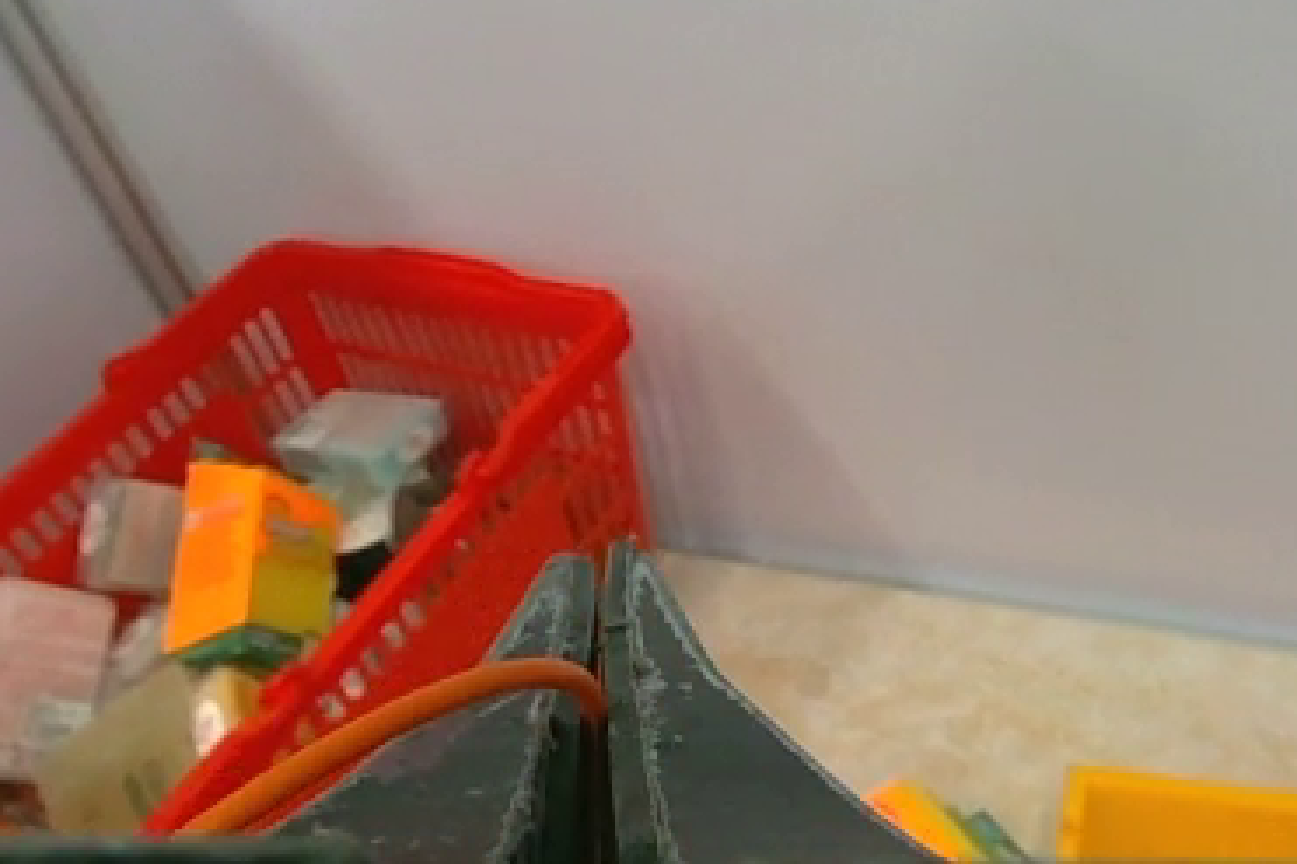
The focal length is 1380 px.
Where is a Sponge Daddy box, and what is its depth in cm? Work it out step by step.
Location: (253, 582)
Edges: (177, 560), (333, 577)
Size in the image = √((333 − 177)² + (577 − 560)²) = 157 px
Real size ≈ 9.4 cm
Distance = focal length × real size / size in the image = 1380 × 9.4 / 157 = 82.6 cm
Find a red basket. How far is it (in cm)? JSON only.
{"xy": [305, 320], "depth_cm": 95.5}
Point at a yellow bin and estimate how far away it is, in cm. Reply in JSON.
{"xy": [1120, 816], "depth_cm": 64.8}
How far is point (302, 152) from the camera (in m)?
0.885
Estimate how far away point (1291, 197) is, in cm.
61.3
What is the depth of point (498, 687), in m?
0.102
